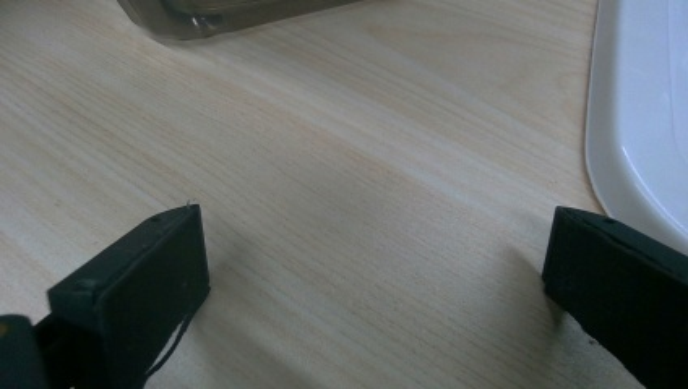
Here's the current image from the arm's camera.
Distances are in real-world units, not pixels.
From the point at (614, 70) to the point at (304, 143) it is 11 centimeters.
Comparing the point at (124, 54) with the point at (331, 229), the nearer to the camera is the point at (331, 229).
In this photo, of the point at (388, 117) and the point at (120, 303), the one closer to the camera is the point at (120, 303).
